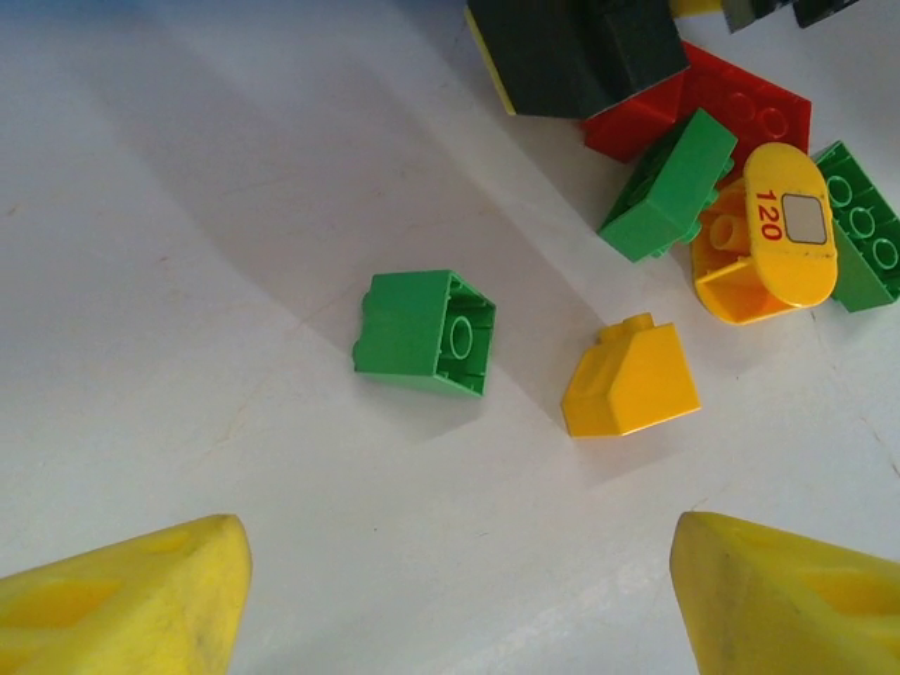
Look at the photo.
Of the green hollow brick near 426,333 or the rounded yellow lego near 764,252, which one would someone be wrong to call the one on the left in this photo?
the rounded yellow lego
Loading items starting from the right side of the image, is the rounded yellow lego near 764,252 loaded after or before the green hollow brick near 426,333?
before
